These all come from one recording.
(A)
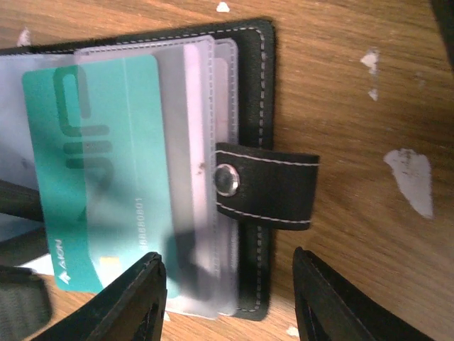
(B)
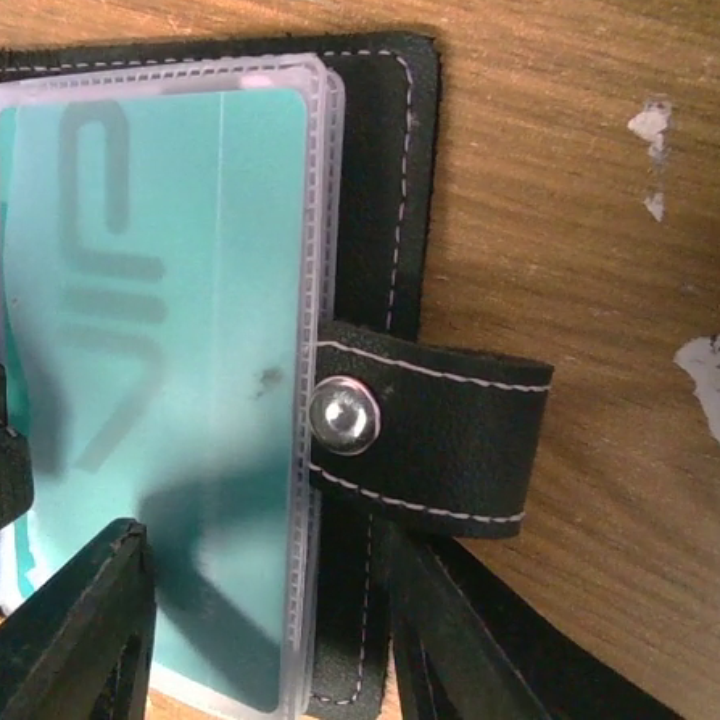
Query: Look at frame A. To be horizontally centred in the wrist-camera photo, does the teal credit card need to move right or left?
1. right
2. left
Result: 1.
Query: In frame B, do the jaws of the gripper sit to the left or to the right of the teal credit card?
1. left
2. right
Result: 2.
